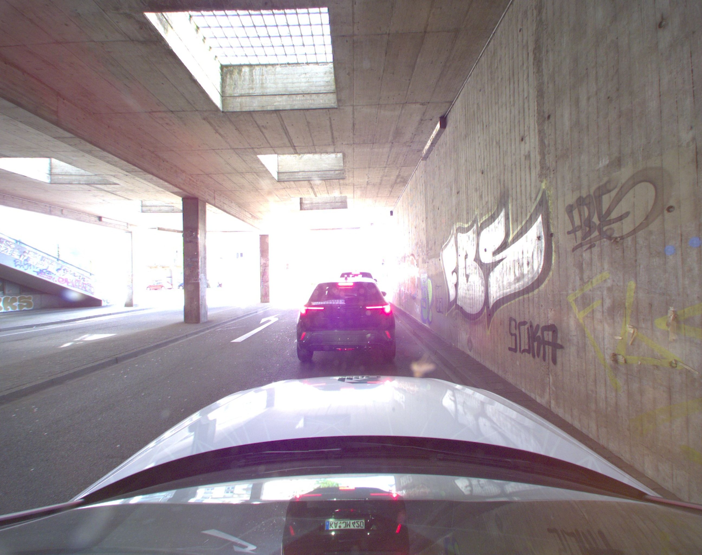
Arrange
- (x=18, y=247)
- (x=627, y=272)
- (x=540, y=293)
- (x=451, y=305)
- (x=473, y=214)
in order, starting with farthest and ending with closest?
(x=18, y=247) > (x=451, y=305) > (x=473, y=214) > (x=540, y=293) > (x=627, y=272)

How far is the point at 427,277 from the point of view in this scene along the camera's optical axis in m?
7.33

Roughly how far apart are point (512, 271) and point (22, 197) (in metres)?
17.1

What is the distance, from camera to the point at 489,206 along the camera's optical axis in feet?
13.0

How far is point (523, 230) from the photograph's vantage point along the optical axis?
3.16 meters

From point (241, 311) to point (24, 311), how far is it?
11.6 m

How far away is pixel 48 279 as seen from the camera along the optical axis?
12863 mm

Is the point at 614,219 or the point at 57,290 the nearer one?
the point at 614,219

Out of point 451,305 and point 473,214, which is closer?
point 473,214

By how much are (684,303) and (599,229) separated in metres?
0.78

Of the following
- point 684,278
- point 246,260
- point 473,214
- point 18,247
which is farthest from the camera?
point 246,260

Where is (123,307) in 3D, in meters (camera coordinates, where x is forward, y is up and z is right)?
(15.47, -1.82, -13.70)

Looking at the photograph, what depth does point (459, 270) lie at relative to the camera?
16.8 ft

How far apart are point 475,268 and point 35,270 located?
61.6ft

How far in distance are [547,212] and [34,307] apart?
2198 cm

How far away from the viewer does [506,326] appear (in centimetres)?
357

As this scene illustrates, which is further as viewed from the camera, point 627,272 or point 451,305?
point 451,305

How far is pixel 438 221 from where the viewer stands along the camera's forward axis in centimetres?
630

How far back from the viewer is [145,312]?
13.7 meters

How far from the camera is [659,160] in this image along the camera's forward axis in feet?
5.77

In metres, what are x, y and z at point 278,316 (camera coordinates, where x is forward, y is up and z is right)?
(10.51, -1.60, -3.11)

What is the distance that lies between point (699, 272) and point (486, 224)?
2.61 meters

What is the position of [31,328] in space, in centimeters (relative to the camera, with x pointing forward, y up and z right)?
(976, -192, -1206)
